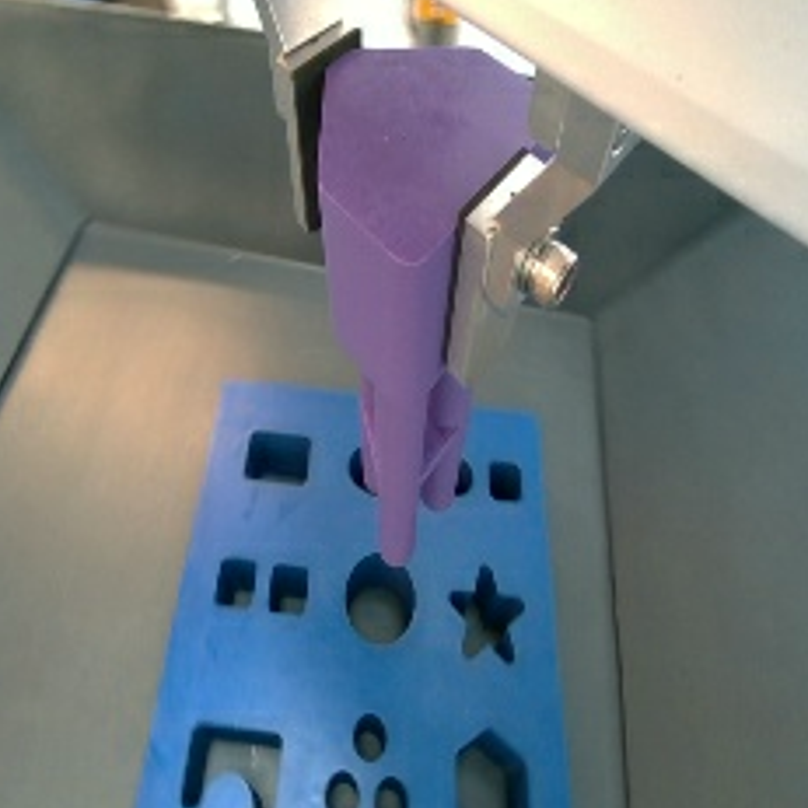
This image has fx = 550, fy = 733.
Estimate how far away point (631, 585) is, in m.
0.38
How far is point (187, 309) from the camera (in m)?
0.48
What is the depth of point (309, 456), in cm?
39.3
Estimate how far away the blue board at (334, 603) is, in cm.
33.4
